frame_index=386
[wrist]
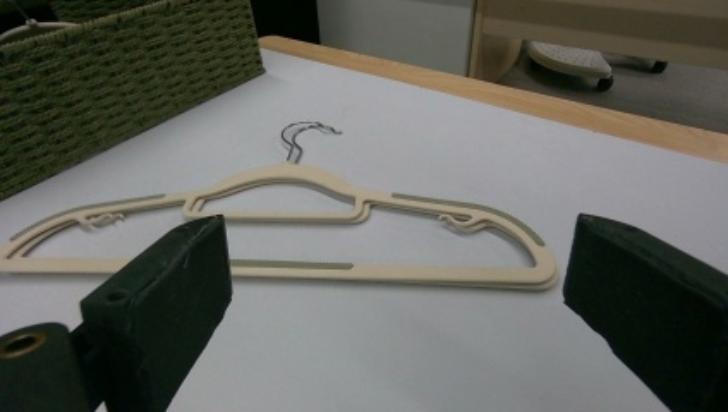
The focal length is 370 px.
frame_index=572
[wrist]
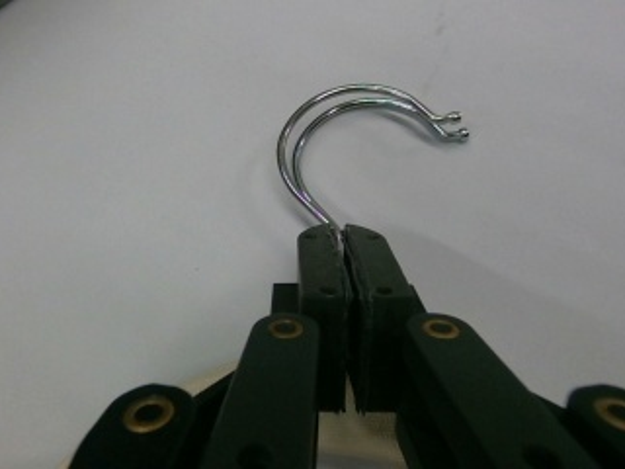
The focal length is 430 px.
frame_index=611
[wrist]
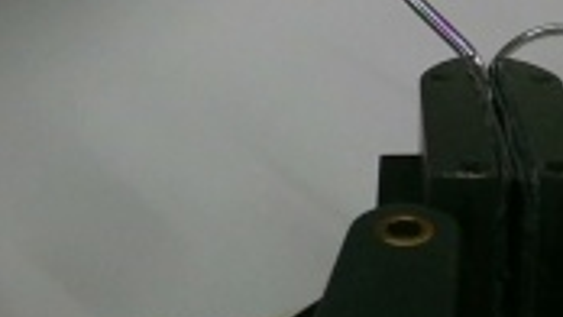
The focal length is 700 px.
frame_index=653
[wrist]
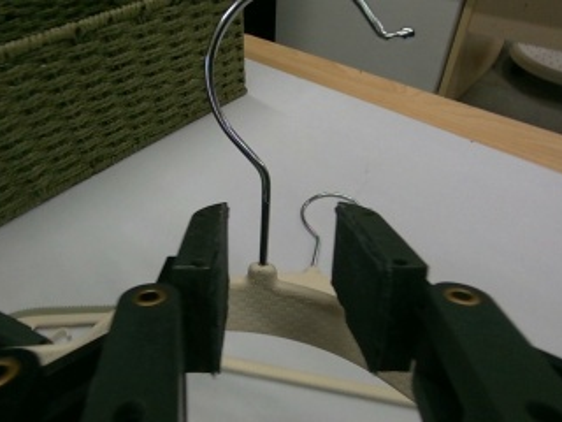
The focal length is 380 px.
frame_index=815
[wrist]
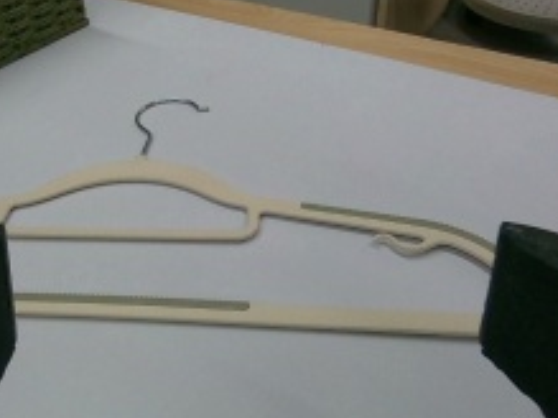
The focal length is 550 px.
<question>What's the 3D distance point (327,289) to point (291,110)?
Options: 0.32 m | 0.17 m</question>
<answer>0.17 m</answer>
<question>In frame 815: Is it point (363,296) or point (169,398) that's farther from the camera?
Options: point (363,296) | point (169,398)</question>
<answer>point (363,296)</answer>
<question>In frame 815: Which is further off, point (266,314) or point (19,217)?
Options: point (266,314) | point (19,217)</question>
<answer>point (19,217)</answer>
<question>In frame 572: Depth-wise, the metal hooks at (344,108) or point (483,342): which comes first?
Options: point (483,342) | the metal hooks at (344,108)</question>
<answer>point (483,342)</answer>
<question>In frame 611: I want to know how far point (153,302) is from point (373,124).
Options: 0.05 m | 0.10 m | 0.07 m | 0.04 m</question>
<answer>0.07 m</answer>
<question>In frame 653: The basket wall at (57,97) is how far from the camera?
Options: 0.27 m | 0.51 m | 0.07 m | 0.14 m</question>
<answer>0.27 m</answer>
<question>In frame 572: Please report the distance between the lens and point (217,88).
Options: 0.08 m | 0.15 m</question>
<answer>0.15 m</answer>
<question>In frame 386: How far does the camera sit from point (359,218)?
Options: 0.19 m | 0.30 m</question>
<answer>0.30 m</answer>
